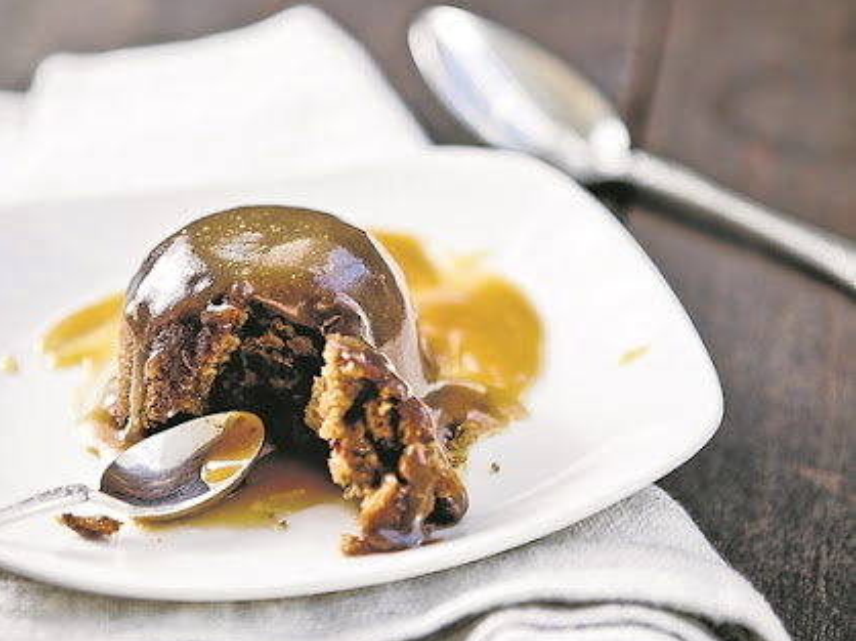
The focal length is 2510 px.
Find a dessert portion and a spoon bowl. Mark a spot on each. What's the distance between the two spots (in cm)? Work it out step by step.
Dessert portion: at (293, 359), depth ≈ 51.6 cm
Spoon bowl: at (519, 93), depth ≈ 64.4 cm
Difference across the image ≈ 8.7 cm
Depth difference = 64.4 - 51.6 = 12.8 cm
Distance = √(difference across the image² + depth difference²) = √(8.7² + 12.8²) = 15.5 cm
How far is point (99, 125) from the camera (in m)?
0.634
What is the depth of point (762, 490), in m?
0.516
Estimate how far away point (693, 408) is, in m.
0.488
